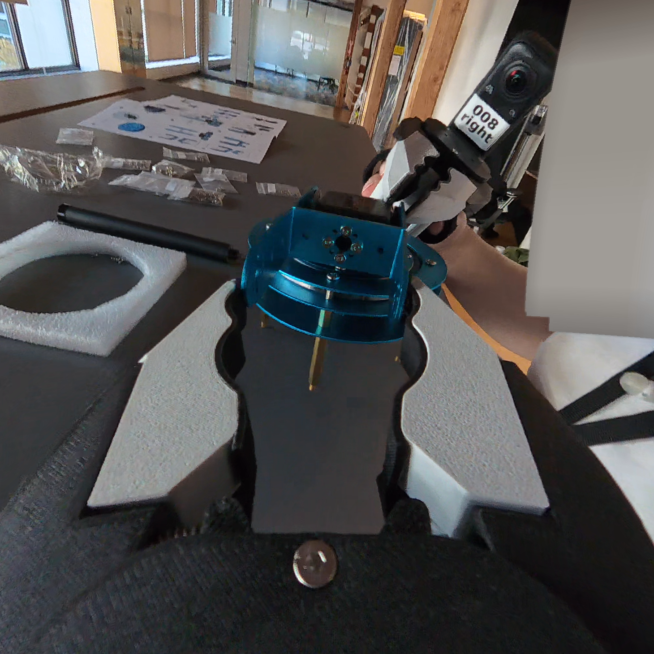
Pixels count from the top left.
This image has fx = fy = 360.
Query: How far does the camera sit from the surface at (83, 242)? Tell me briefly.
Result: Close to 11.1in.
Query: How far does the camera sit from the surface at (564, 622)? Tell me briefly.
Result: Close to 1.8in.
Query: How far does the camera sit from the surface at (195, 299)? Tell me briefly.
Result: Close to 10.8in.
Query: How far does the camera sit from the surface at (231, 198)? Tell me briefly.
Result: Close to 17.3in.
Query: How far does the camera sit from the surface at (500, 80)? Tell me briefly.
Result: Close to 10.6in.
